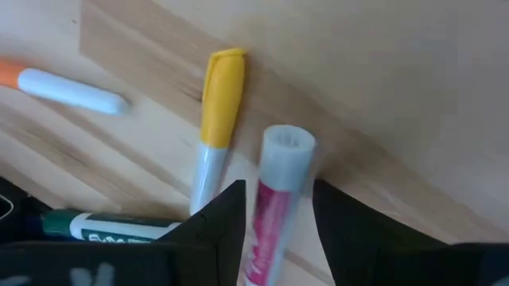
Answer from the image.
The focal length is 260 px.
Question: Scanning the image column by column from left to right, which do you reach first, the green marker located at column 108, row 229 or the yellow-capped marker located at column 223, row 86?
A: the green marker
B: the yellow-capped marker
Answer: A: the green marker

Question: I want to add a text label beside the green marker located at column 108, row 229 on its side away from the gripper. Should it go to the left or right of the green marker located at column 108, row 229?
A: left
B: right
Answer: A: left

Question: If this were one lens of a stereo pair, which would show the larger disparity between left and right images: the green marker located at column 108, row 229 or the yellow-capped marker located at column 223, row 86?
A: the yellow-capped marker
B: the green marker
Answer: A: the yellow-capped marker

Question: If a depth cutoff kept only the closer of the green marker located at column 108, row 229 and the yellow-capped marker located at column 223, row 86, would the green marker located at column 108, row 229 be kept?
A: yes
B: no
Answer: B: no

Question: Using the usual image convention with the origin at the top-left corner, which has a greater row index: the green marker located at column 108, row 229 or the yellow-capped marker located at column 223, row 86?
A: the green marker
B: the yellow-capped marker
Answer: A: the green marker

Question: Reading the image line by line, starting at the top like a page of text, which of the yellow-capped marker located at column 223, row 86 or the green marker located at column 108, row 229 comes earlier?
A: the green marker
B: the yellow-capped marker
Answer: B: the yellow-capped marker

